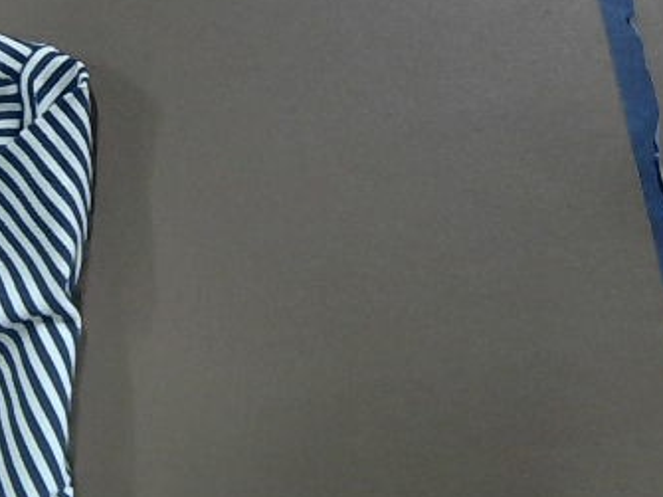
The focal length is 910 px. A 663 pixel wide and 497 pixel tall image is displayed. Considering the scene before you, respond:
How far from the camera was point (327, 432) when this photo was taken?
29.0 centimetres

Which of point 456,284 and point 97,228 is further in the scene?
point 97,228

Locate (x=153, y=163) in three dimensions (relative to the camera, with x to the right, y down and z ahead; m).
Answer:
(-0.061, -0.029, 0.309)

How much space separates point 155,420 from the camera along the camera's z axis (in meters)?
0.30

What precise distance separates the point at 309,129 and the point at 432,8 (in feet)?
0.18

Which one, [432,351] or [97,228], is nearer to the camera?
[432,351]

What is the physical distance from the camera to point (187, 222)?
1.001ft

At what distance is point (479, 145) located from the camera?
0.29m

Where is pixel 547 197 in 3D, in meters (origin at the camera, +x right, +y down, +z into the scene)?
(0.066, -0.016, 0.285)

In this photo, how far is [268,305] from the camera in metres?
0.30

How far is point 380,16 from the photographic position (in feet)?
0.98

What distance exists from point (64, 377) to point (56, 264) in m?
0.04

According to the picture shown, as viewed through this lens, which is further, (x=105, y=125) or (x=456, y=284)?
(x=105, y=125)

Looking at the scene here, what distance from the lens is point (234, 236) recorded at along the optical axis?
11.86 inches

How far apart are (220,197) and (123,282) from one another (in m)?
0.04

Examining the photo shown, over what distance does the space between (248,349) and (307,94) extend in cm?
8.6

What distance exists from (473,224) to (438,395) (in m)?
0.05

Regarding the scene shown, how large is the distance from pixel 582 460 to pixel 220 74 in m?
0.17

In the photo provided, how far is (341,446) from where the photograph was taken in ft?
0.95

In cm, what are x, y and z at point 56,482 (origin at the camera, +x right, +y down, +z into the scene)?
(-8.9, 7.5, 29.7)

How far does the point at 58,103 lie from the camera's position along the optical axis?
0.986 ft
